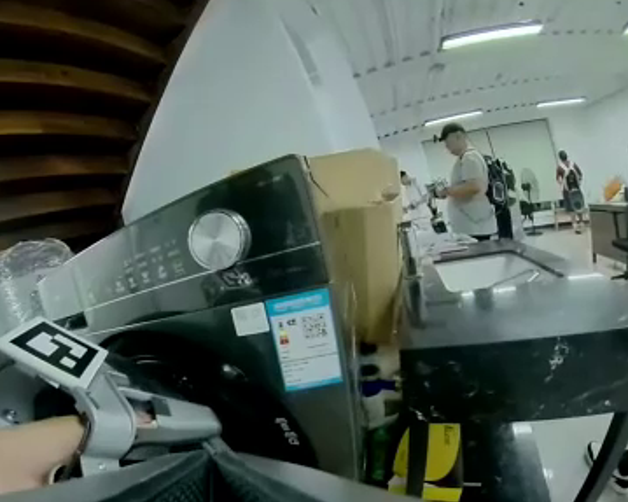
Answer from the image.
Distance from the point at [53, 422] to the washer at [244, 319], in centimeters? roughly 21.2 centimeters
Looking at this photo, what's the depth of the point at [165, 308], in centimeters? roughly 28.6 centimeters
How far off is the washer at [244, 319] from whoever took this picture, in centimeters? roughly 27.8 centimeters
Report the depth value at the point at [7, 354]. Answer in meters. roughly 0.073 meters
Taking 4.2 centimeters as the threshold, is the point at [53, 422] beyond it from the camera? yes
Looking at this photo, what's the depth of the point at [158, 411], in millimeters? roughly 138 millimeters
